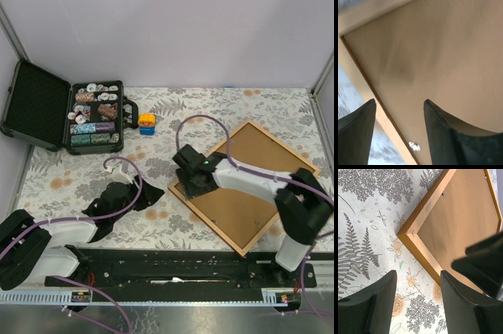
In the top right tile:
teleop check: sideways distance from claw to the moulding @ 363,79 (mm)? Left by 42 millimeters
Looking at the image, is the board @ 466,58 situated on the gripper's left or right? Right
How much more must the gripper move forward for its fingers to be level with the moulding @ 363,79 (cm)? 3.5 centimeters
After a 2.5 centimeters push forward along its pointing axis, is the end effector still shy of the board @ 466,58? Yes
